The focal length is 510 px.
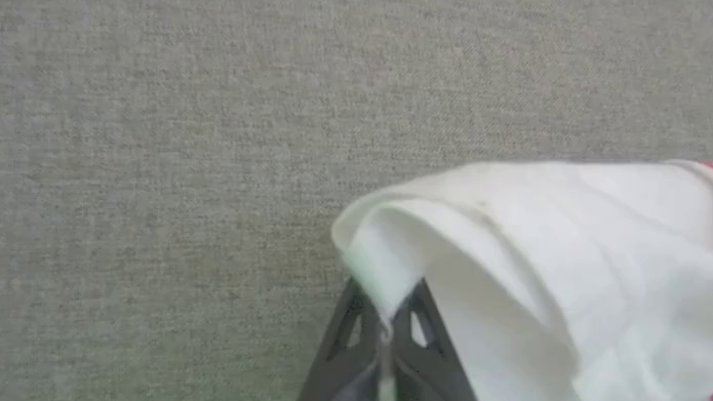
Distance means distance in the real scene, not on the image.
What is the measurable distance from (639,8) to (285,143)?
0.142 meters

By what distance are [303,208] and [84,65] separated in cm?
6.7

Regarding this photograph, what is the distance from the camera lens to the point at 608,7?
0.590 ft

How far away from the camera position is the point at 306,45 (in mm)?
146

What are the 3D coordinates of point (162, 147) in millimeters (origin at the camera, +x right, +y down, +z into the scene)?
(-48, -13, 127)

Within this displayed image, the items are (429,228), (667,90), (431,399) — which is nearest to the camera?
(431,399)

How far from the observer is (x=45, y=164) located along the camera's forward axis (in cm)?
12.0

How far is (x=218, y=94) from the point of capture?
135mm

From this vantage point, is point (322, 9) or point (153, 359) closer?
point (153, 359)

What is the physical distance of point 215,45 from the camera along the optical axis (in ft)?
0.461

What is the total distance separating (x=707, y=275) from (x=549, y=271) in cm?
3.8

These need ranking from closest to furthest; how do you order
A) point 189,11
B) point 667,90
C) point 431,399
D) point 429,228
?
point 431,399 < point 429,228 < point 189,11 < point 667,90

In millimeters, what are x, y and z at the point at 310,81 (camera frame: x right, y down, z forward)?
(-13, -33, 143)

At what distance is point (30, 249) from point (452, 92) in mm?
118

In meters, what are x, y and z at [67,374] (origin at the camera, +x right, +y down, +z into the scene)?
(-0.063, 0.038, 0.106)

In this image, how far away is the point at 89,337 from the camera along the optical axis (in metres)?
0.110

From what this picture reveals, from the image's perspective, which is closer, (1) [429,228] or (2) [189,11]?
(1) [429,228]

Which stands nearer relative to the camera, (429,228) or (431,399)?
(431,399)

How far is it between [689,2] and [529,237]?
16.3cm

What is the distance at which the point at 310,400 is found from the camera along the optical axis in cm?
7.0

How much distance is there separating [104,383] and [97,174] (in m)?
0.049

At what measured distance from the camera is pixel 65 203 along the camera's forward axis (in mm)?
118

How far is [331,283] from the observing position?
0.124 m
